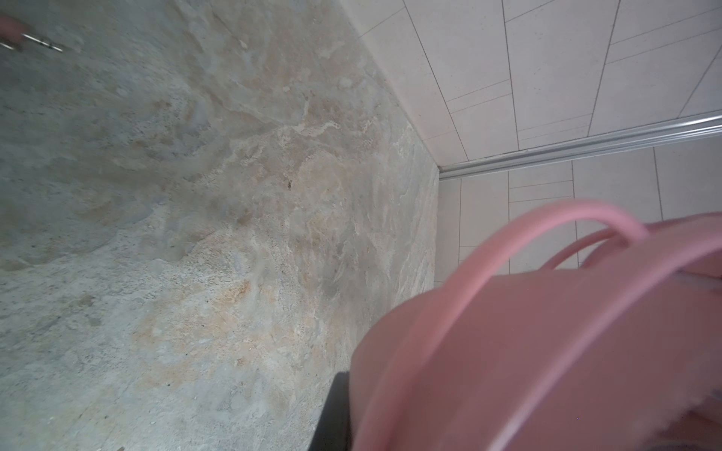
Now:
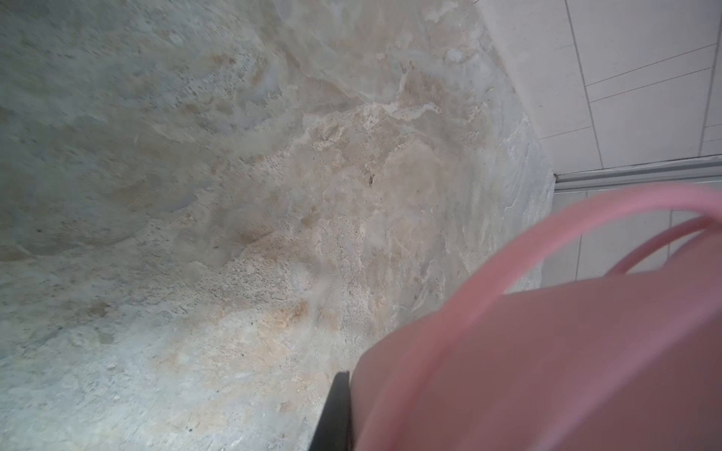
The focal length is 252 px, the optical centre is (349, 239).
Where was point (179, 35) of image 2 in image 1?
[124, 89]
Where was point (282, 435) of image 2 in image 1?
[241, 383]
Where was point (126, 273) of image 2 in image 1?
[104, 272]
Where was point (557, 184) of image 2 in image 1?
[441, 174]
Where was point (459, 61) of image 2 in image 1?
[350, 86]
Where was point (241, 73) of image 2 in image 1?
[176, 113]
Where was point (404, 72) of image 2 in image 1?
[306, 99]
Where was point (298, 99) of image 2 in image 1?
[224, 128]
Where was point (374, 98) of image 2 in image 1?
[285, 121]
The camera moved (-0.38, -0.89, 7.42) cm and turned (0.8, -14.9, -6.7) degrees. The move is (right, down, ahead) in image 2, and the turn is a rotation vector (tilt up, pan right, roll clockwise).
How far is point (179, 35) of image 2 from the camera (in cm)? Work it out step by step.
Same point in image 1: (124, 89)
Lens distortion: small, but non-square pixels can throw off triangulation
Depth ~ 13.0 cm
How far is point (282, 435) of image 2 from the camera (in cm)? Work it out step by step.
Same point in image 1: (241, 383)
Lens distortion: small, but non-square pixels can throw off triangulation
Depth ~ 17.4 cm
